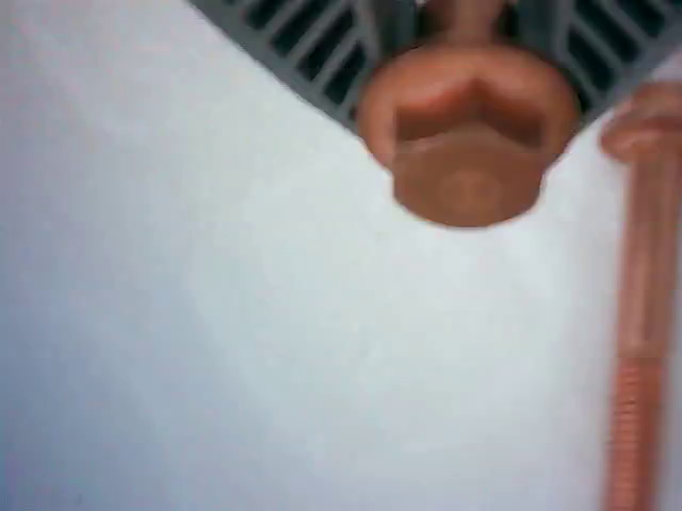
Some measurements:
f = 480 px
what depth is the bolt seen at (467, 148) at
Report lengths in metres. Just the number. Answer: 0.070
Which of the point at (47, 142) or the point at (515, 106) is the shorter distance from the camera? Answer: point at (515, 106)
i need the depth for the point at (135, 267)
Report lengths in metres. Just the number. Answer: 0.187
What distance is the point at (471, 109) from the camera at in metres? Just the number. Answer: 0.068
